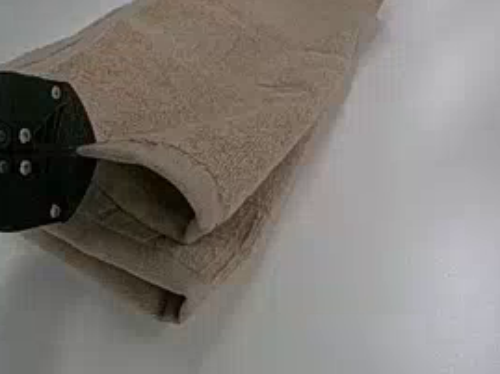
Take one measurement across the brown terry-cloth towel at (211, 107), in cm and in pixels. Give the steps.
True size ≈ 17.1 cm
Edge pixels: (80, 33), (298, 157)
Apparent size = √((298 - 80)² + (157 - 33)²) = 251 px
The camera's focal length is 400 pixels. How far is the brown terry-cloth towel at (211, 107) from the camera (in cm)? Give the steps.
Distance from the camera = focal length · true size / apparent size = 400 · 17.1 / 251 = 27.3 cm
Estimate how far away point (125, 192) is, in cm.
19.0
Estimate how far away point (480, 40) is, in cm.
46.7
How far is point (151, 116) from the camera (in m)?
0.243
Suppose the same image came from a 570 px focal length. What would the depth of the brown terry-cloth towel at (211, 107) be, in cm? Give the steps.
Distance from the camera = focal length · true size / apparent size = 570 · 17.1 / 251 = 38.8 cm
